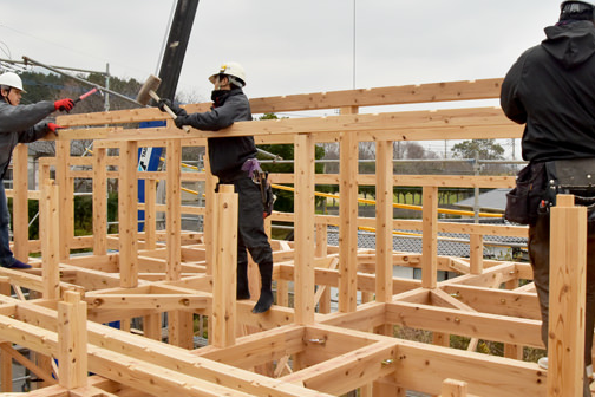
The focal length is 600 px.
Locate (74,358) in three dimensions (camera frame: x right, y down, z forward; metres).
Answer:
(-1.02, 0.73, 2.81)

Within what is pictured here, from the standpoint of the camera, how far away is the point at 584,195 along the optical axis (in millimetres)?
2367

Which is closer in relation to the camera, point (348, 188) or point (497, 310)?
point (348, 188)

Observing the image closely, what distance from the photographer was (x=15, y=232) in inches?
254

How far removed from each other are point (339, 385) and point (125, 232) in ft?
9.12

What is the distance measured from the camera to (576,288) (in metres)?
2.13

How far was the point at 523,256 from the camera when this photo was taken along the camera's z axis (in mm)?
13289

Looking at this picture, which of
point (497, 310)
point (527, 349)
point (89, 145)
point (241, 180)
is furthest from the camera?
point (89, 145)

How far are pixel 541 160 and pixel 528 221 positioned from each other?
0.27 m

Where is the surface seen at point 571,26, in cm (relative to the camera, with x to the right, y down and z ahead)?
(113, -70, 244)

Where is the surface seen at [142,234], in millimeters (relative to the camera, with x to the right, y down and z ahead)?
(-2552, 589, 10002)

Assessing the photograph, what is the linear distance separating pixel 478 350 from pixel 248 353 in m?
8.84

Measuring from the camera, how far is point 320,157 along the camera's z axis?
22213 millimetres

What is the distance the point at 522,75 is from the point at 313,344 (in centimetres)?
215

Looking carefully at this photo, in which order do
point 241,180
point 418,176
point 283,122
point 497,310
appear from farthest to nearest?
point 418,176
point 497,310
point 241,180
point 283,122

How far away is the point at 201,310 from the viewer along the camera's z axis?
488 cm

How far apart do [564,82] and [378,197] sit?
2.05 m

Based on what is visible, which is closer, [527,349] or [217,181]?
[217,181]

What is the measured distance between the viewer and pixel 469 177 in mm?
6300

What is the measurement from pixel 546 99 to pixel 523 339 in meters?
2.06

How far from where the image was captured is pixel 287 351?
3.81m

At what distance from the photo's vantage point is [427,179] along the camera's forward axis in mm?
5686

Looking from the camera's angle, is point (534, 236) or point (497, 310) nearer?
point (534, 236)
